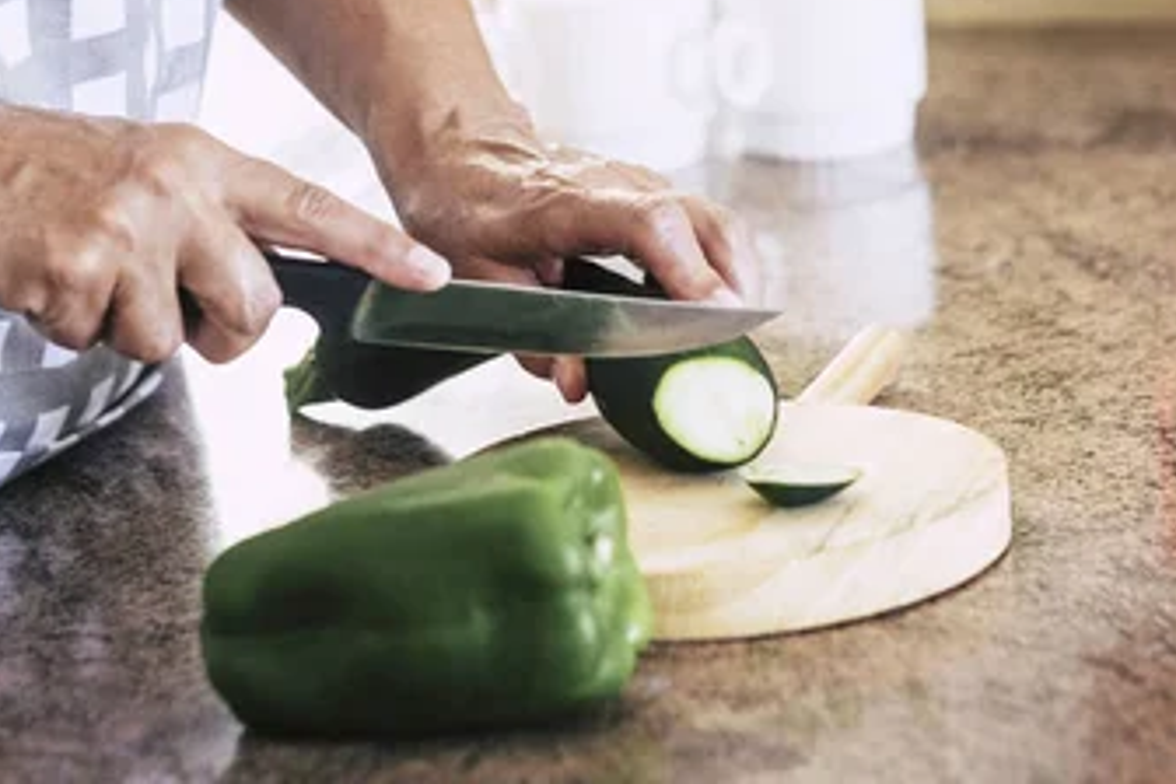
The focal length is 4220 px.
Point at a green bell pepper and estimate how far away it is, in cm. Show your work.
Pixel: (435, 603)
Edges: (204, 656), (631, 561)
Size in pixels = sqrt((631 - 204)^2 + (656 - 561)^2) = 437 px
Real size: about 13.3 cm
Distance = focal length * real size / size in pixels = 4220 * 13.3 / 437 = 128.4 cm
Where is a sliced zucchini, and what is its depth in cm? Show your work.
Pixel: (691, 404)
Edges: (596, 397), (775, 411)
Size in pixels = sqrt((775 - 596)^2 + (411 - 397)^2) = 180 px
Real size: about 6.0 cm
Distance = focal length * real size / size in pixels = 4220 * 6.0 / 180 = 140.7 cm
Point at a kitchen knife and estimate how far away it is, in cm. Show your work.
Pixel: (484, 323)
Edges: (288, 306), (775, 316)
Size in pixels = sqrt((775 - 288)^2 + (316 - 306)^2) = 487 px
Real size: about 16.5 cm
Distance = focal length * real size / size in pixels = 4220 * 16.5 / 487 = 143.0 cm
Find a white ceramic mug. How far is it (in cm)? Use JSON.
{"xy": [610, 57], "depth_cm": 190.4}
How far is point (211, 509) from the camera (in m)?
1.483
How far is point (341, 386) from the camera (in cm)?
153.9
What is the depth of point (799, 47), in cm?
191.5
